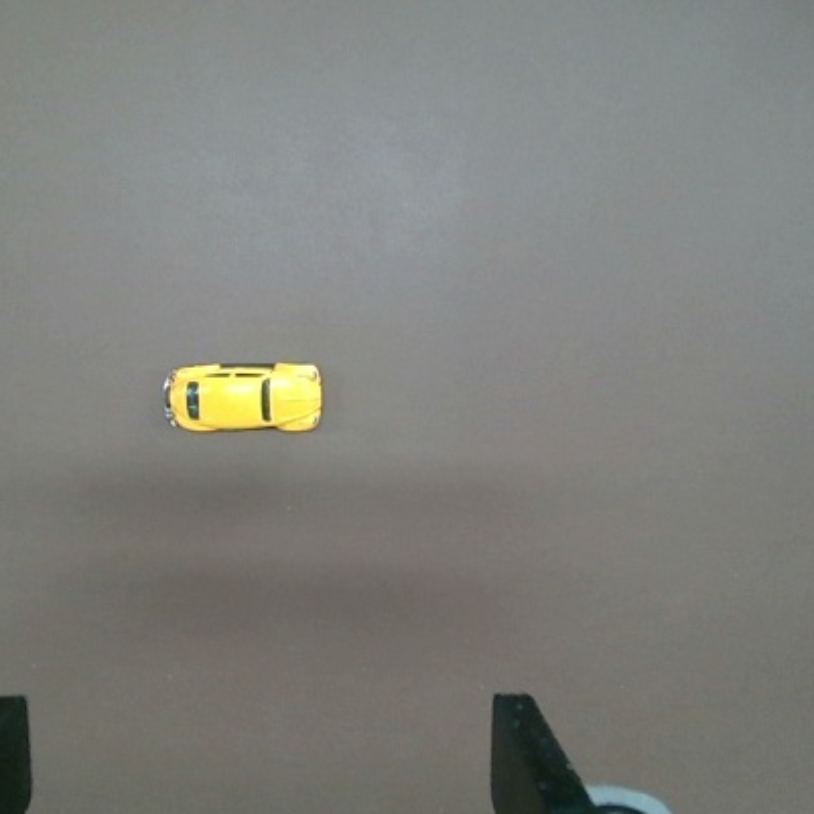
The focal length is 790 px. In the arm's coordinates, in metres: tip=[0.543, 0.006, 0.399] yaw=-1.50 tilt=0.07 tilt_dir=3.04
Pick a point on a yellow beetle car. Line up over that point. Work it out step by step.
Yellow beetle car: at (206, 394)
Going straight down, the gripper lands at: (305, 413)
Offset right in the image ≈ -0.066 m
Offset up in the image ≈ 0.016 m
Image right, in the arm's axes = (cos(yaw), sin(yaw)) = (cos(-1.50), sin(-1.50)) = (0.071, -0.997)
Image up, in the arm's axes = (-sin(yaw), cos(yaw)) = (0.997, 0.071)
Move = offset right × image right + offset up × image up = -0.066 × (0.071, -0.997) + 0.016 × (0.997, 0.071) = (0.011, 0.067) m
New position = tip + move = (0.543, 0.006) + (0.011, 0.067) = (0.554, 0.073) m
Distance to move = √(0.011² + 0.067²) = 0.068 m
Lined up already (within 0.02 m)? 0.068 ≥ 0.02, so no
